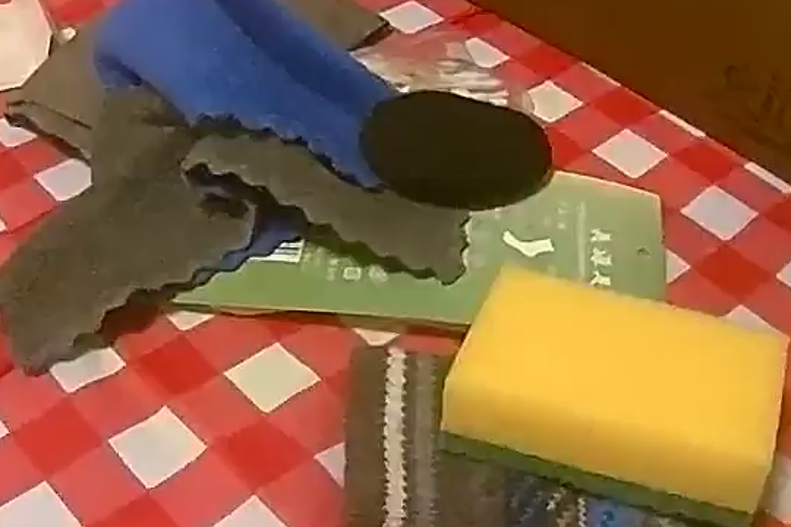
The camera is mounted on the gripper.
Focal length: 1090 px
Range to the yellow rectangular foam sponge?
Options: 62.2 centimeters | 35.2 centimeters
35.2 centimeters

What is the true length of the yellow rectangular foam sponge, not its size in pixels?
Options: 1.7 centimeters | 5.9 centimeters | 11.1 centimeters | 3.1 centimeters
11.1 centimeters

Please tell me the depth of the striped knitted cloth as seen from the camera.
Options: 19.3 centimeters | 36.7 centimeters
36.7 centimeters

